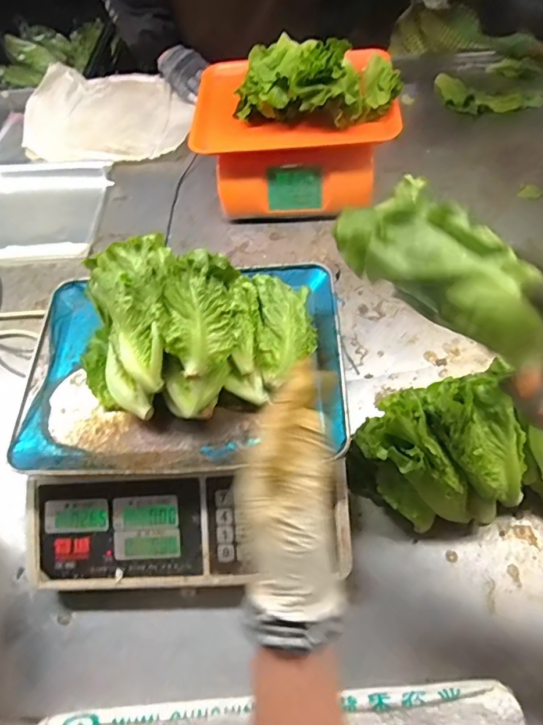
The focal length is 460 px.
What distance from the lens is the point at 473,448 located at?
1.330ft

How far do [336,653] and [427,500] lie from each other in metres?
0.164

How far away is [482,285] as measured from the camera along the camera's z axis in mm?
256

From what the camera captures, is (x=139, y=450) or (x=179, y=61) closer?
(x=139, y=450)

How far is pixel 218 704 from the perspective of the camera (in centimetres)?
37.1

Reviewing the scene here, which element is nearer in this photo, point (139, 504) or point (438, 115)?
point (139, 504)

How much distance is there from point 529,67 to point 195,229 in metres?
0.711

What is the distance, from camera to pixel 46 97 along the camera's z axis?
2.958 ft

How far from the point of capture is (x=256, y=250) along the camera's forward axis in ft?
2.299

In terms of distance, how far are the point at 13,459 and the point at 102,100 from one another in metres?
0.756

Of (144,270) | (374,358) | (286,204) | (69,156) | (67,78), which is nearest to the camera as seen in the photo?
(144,270)

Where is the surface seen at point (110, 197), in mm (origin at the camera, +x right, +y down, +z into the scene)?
(-274, -280, 779)

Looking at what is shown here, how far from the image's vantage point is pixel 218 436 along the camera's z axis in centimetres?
44.4

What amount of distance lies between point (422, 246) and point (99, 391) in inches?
13.71

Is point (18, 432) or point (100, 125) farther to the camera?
point (100, 125)

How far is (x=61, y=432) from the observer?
1.508ft

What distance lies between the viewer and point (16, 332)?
2.154ft

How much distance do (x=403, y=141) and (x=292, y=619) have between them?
0.791 m

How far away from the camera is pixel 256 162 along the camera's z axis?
0.667 m

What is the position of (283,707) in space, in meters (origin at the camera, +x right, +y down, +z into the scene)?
(0.007, 0.193, 0.258)

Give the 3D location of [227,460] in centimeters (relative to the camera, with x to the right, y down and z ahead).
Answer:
(-4.1, 9.1, 42.5)

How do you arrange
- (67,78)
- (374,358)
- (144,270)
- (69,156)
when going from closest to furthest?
(144,270), (374,358), (69,156), (67,78)

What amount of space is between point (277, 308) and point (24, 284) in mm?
460
